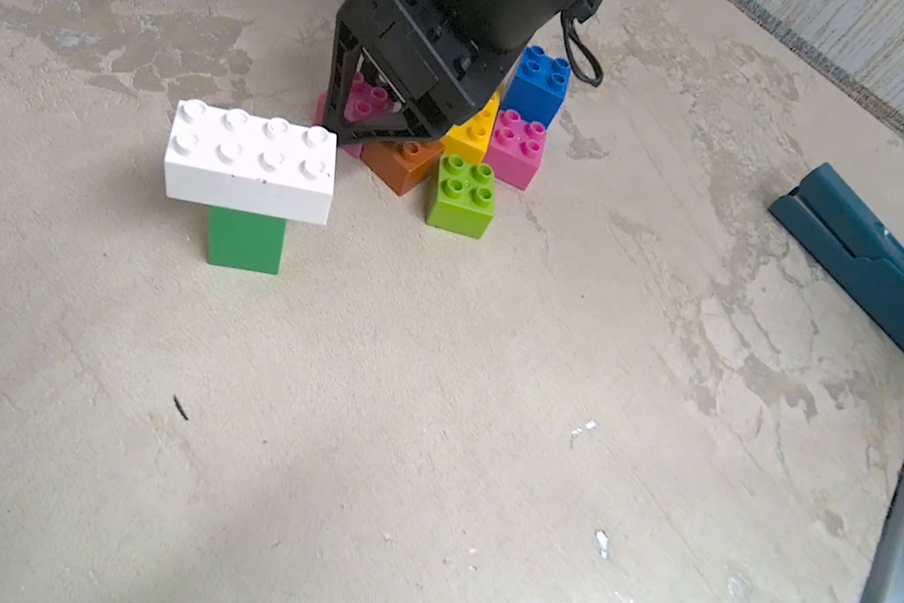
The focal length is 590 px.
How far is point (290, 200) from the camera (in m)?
0.233
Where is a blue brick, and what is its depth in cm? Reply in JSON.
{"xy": [533, 97], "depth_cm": 34.8}
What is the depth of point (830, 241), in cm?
38.8
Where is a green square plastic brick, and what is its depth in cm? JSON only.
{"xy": [463, 203], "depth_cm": 30.4}
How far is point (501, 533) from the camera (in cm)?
24.4
